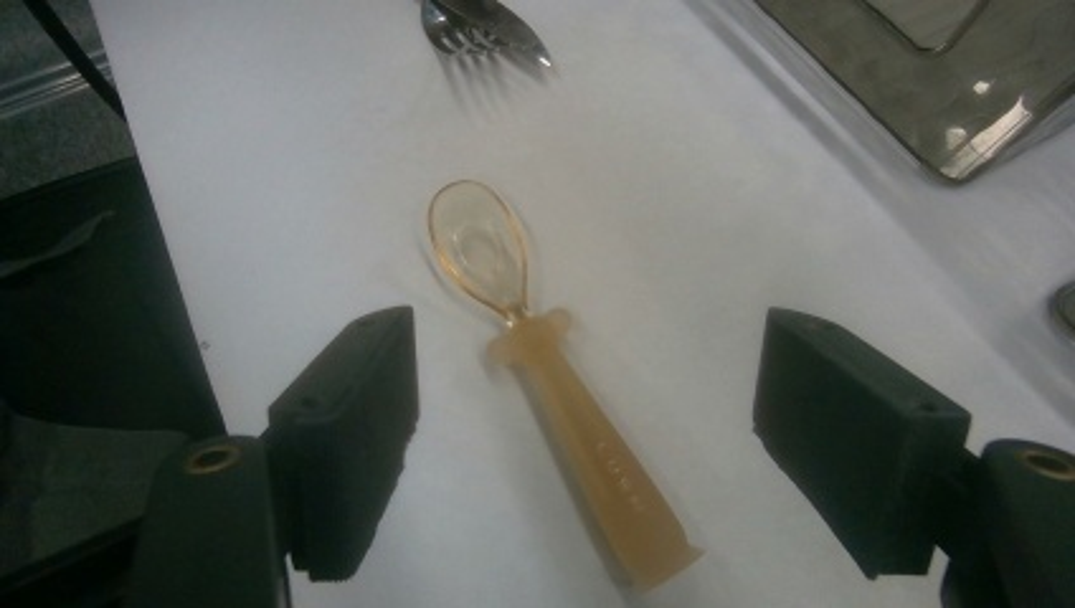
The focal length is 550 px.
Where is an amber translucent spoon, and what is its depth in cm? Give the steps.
Location: (475, 234)
Edge pixels: (447, 186), (664, 578)
Size in the image = √((664 − 447)² + (578 − 186)²) = 448 px
Real size ≈ 14.1 cm
Depth = focal length × real size / size in the image = 550 × 14.1 / 448 = 17.3 cm
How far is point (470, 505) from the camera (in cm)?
15.4
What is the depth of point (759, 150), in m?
0.205
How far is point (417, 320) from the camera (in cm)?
17.6
